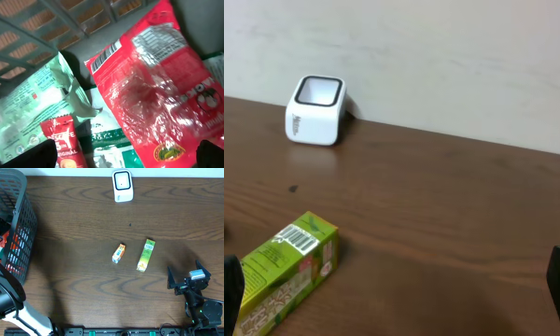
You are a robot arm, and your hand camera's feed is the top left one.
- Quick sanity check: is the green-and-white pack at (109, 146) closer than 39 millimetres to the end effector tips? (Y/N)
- N.
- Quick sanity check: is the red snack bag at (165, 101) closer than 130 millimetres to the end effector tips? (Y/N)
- Y.
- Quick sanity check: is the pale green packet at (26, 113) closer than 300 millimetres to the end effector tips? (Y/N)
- Y.
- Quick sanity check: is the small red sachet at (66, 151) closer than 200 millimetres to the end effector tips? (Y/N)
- Y.
